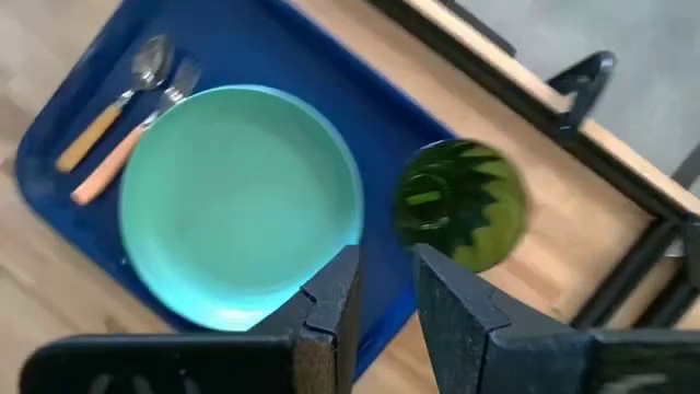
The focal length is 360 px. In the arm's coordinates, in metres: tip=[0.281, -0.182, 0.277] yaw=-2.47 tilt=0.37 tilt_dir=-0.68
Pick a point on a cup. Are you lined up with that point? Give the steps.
Cup: at (463, 204)
Going straight down, the gripper lands at: (388, 216)
Offset right in the picture ≈ 0.049 m
Offset up in the picture ≈ 0.015 m
Picture right, in the arm's axes = (cos(yaw), sin(yaw)) = (cos(-2.47), sin(-2.47)) = (-0.783, -0.622)
Picture up, in the arm's axes = (-sin(yaw), cos(yaw)) = (0.622, -0.783)
Move = offset right × picture right + offset up × picture up = 0.049 × (-0.783, -0.622) + 0.015 × (0.622, -0.783) = (-0.029, -0.042) m
Goal = tip + move = (0.281, -0.182) + (-0.029, -0.042) = (0.252, -0.224) m
Distance to move = √((-0.029)² + (-0.042)²) = 0.051 m
Lined up (within 0.02 m)? 0.051 ≥ 0.02, so no
